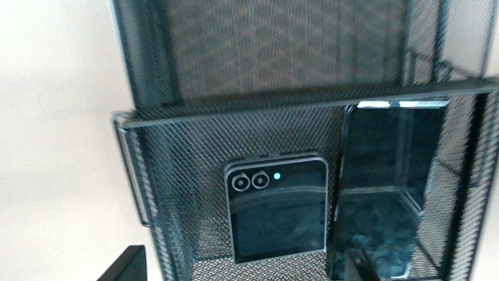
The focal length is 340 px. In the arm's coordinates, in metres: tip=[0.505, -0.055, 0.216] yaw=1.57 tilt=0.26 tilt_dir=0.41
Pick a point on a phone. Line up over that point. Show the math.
Phone: pixel (276, 194)
Spot straight below the gripper: (243, 183)
Offset right in the picture ~ 0.023 m
Offset up in the picture ~ -0.011 m
Picture right, in the arm's axes = (cos(yaw), sin(yaw)) = (cos(1.57), sin(1.57)) = (0.001, 1.000)
Picture up, in the arm's axes = (-sin(yaw), cos(yaw)) = (-1.000, 0.001)
Move = offset right * picture right + offset up * picture up = 0.023 * (0.001, 1.000) + (-0.011) * (-1.000, 0.001) = (0.011, 0.023) m
Target = tip + move = (0.505, -0.055) + (0.011, 0.023) = (0.516, -0.032) m
Length of the move = sqrt(0.011**2 + 0.023**2) = 0.025 m
Lined up to begin with (within 0.02 m)? 0.025 >= 0.02, so no
